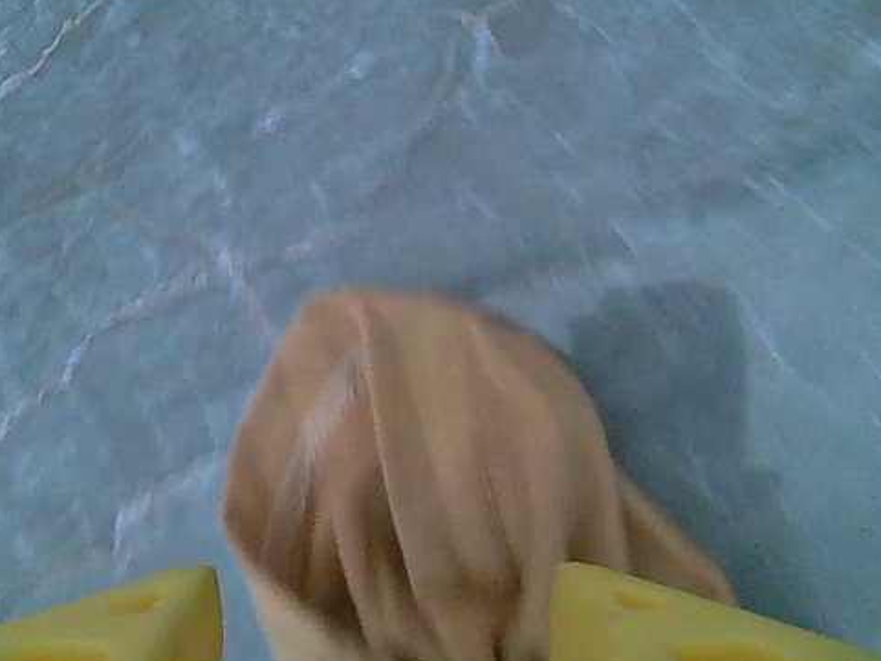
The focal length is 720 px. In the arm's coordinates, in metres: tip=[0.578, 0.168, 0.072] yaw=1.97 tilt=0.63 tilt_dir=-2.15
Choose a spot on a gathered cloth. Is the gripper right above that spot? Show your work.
Gathered cloth: at (411, 464)
Where the gripper would land: (448, 547)
Offset right in the image ~ -0.006 m
Offset up in the image ~ 0.013 m
Image right, in the arm's axes = (cos(yaw), sin(yaw)) = (cos(1.97), sin(1.97)) = (-0.389, 0.921)
Image up, in the arm's axes = (-sin(yaw), cos(yaw)) = (-0.921, -0.389)
Move = offset right * image right + offset up * image up = -0.006 * (-0.389, 0.921) + 0.013 * (-0.921, -0.389) = (-0.010, -0.011) m
New position = tip + move = (0.578, 0.168) + (-0.010, -0.011) = (0.568, 0.157) m
Distance to move = sqrt((-0.010)**2 + (-0.011)**2) = 0.015 m
Lined up (within 0.02 m)? 0.015 < 0.02, so yes
